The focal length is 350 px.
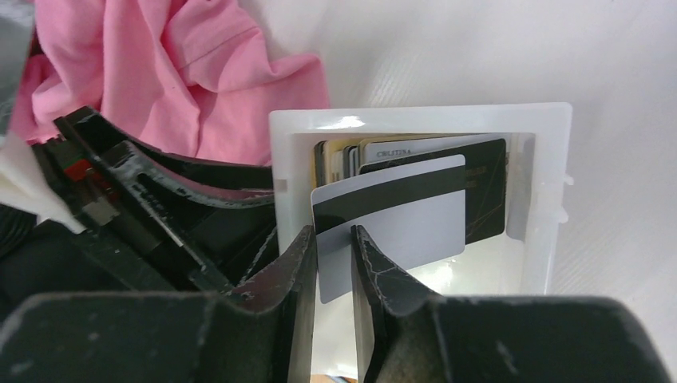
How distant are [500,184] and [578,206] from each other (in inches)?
2.38

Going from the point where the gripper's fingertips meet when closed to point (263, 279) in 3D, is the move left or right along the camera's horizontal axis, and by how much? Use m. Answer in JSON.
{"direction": "left", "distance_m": 0.017}

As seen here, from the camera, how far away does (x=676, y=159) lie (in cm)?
17.1

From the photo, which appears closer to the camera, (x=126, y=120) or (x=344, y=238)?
(x=344, y=238)

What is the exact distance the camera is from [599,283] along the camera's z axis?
0.644 ft

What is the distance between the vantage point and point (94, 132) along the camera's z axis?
0.147 m

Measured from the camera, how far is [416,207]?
15.8cm

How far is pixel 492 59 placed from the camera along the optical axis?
189mm

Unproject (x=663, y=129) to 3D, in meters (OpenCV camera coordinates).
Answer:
(0.162, -0.031, 0.170)

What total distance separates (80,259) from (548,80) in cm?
23.2

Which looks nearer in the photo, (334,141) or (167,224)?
(167,224)

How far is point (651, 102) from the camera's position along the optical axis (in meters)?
0.169

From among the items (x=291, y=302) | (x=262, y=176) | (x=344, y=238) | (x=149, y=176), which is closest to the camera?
(x=291, y=302)

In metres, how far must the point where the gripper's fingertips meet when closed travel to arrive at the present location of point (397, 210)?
0.031

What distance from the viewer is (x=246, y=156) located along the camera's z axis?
0.256m

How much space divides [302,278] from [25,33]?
10.3 centimetres

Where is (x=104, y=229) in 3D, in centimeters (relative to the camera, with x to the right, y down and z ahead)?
(-7.8, 1.2, 11.5)

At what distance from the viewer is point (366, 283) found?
8.5 centimetres

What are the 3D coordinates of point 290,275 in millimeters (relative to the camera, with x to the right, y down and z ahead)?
(-12, 22, 90)

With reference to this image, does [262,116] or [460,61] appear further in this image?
[262,116]

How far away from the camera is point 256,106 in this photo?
24.6 centimetres

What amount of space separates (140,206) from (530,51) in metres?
0.198

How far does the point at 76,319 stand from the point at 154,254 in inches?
4.24

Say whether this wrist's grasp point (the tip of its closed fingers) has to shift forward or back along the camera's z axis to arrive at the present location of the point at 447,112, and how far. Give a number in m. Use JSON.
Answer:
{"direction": "back", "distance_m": 0.019}

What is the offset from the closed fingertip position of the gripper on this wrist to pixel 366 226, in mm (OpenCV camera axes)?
(15, -2, 3)

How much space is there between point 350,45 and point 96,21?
0.157m

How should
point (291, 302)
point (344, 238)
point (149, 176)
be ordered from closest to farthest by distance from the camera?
point (291, 302) → point (149, 176) → point (344, 238)
